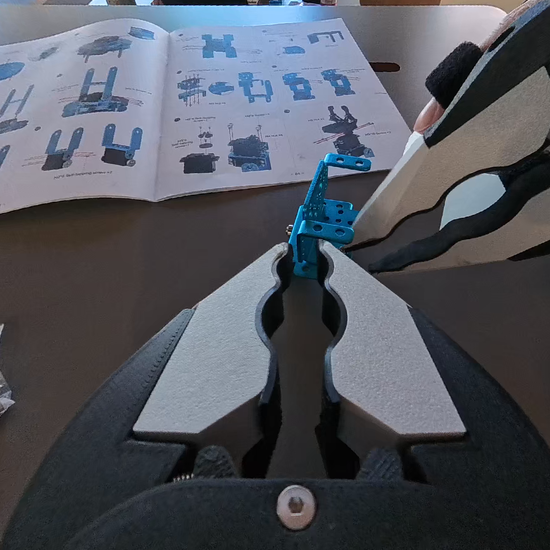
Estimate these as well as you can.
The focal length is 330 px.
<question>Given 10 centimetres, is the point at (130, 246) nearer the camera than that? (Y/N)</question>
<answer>N</answer>
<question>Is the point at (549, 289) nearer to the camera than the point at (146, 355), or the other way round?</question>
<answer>Should be the point at (146, 355).</answer>
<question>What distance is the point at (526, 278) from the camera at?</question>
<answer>Close to 18.6 centimetres.</answer>
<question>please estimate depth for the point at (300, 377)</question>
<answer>Somewhere near 16.8 centimetres.</answer>
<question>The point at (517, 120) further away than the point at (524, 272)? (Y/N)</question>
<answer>N</answer>
